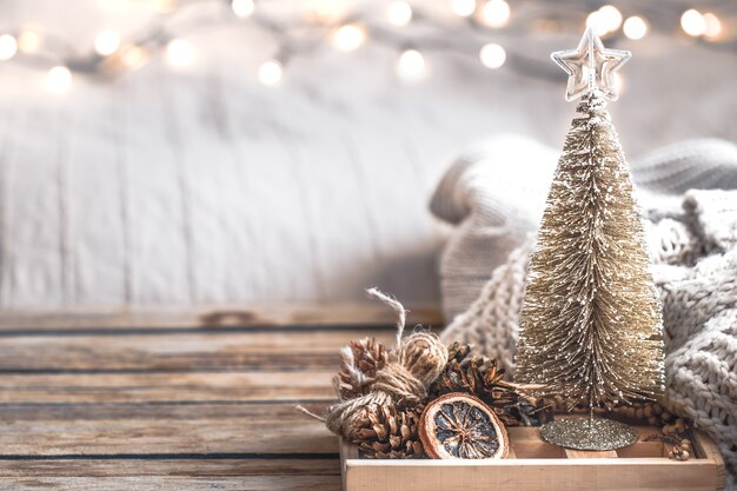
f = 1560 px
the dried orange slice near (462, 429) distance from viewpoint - 1.014 m
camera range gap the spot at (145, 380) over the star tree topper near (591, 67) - 0.286 m
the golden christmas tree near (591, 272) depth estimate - 1.017 m
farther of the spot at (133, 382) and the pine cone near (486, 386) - the spot at (133, 382)
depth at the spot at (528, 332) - 1.039 m
